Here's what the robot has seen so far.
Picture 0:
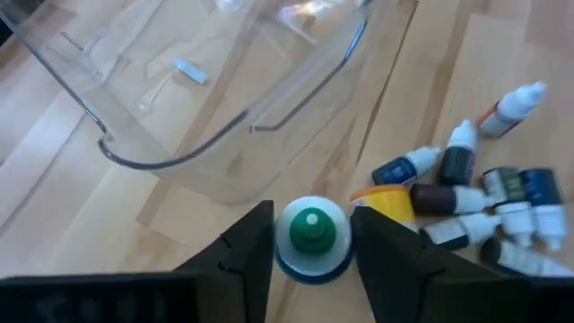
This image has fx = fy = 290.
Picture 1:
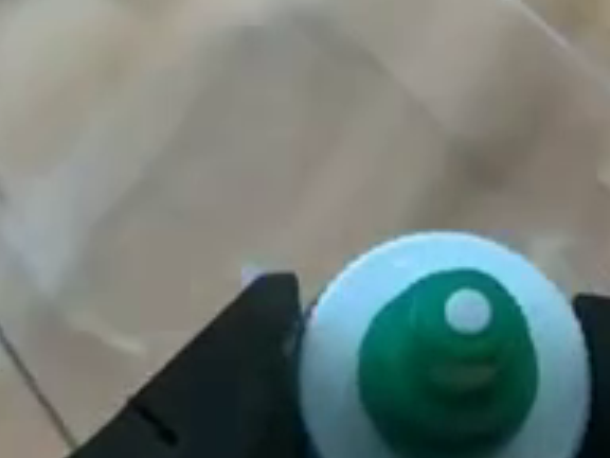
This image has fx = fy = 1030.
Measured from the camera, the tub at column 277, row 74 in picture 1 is 389 mm away.
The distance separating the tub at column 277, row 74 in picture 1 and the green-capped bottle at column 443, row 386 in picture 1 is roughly 309 mm.
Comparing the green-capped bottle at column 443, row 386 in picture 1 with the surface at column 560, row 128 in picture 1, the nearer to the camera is the green-capped bottle at column 443, row 386 in picture 1.
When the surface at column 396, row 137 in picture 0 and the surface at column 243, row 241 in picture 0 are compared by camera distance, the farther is the surface at column 396, row 137 in picture 0.
